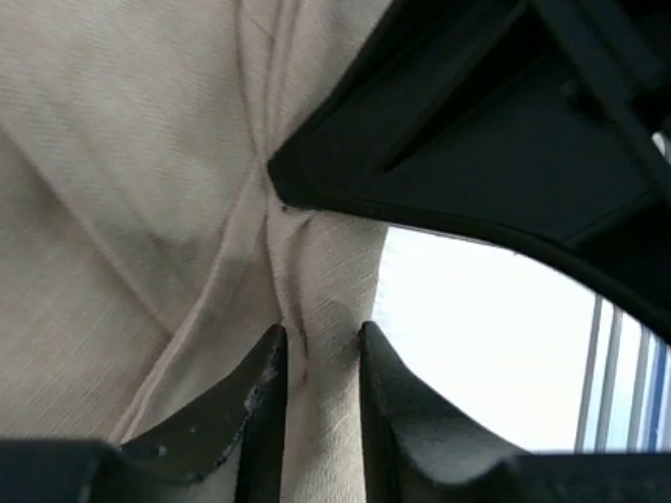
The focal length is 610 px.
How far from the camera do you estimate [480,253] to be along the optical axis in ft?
0.759

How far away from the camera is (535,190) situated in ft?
0.363

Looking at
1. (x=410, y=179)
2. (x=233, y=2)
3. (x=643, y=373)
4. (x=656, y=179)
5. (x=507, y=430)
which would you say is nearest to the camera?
(x=656, y=179)

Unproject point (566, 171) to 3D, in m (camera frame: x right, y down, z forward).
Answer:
(0.040, -0.014, 0.108)

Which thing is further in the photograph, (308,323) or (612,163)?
(308,323)

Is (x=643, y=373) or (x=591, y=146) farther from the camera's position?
(x=643, y=373)

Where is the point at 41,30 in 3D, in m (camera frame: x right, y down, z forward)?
(-0.066, -0.050, 0.136)

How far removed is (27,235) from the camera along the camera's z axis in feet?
0.439

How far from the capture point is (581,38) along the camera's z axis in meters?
0.096

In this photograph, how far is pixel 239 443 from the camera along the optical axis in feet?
0.265

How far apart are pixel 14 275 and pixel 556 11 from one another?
120mm

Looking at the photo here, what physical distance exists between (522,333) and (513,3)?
6.21 inches

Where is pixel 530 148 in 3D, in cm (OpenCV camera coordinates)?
(3.6, -1.9, 11.3)

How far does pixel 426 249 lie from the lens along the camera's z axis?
214 millimetres

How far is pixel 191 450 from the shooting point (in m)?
0.076

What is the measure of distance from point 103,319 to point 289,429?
5.5cm

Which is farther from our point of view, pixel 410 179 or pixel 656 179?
pixel 410 179

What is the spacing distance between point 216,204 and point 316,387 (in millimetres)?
54

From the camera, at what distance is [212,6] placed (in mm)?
154

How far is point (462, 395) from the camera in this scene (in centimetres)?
22.4

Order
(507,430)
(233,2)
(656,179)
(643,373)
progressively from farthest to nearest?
(643,373) > (507,430) > (233,2) > (656,179)

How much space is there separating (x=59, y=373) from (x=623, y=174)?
124 millimetres

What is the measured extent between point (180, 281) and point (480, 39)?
89 millimetres
